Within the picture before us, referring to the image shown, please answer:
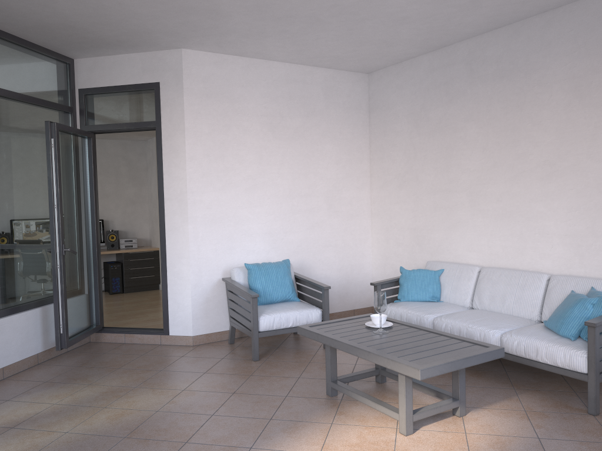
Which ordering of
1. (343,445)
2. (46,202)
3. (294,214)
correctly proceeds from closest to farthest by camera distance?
(343,445), (46,202), (294,214)

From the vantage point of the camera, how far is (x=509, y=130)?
462 cm

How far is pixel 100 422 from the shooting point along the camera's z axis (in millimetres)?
3374

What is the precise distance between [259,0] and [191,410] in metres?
2.99

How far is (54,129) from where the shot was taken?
4.54 m

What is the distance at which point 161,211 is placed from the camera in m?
5.15

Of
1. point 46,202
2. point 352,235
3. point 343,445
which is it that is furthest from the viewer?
point 352,235

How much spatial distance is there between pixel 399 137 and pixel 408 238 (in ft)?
3.69

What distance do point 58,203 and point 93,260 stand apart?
90 cm

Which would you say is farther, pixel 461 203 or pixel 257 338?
pixel 461 203

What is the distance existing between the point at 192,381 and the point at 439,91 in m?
3.64

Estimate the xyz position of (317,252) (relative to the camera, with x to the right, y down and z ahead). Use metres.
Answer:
(0.18, 0.31, 5.90)

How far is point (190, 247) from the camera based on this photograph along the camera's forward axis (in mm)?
5104

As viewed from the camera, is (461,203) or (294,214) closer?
(461,203)

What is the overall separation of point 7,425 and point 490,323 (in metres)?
3.49

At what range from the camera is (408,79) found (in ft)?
18.6

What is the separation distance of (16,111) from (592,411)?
4997 millimetres

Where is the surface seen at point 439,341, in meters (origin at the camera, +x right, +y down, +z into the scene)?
(0.90, 0.75, 3.37)

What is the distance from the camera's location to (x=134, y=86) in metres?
5.15

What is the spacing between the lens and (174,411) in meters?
3.52

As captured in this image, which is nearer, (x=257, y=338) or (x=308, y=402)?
(x=308, y=402)

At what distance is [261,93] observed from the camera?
18.0ft

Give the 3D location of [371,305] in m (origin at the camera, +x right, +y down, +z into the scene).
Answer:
(0.85, 0.97, 6.33)
